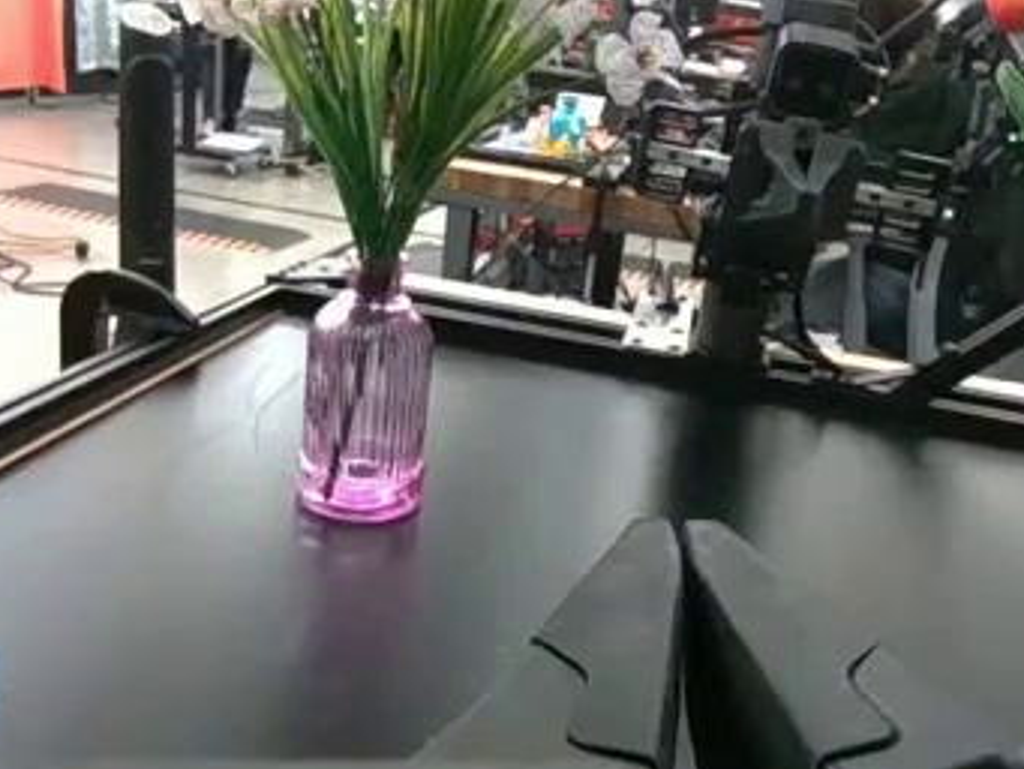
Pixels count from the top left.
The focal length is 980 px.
Measured end to end, the pink vase is approximately 127 mm.
The estimated width of the pink vase is 57 mm.
